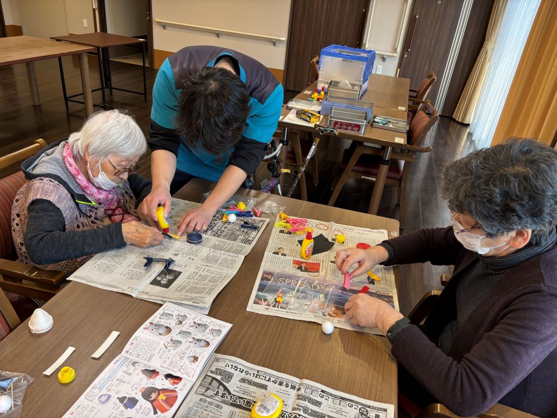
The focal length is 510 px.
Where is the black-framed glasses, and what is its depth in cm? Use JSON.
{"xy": [464, 229], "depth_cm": 127.6}
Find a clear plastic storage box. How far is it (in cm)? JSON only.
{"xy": [345, 65], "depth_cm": 343.8}
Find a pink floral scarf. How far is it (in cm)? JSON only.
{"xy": [96, 192], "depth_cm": 158.9}
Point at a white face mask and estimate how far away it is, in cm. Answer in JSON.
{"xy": [471, 239], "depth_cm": 127.4}
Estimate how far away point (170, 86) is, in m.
1.684
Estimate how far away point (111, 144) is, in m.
1.530
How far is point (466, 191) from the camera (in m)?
1.176
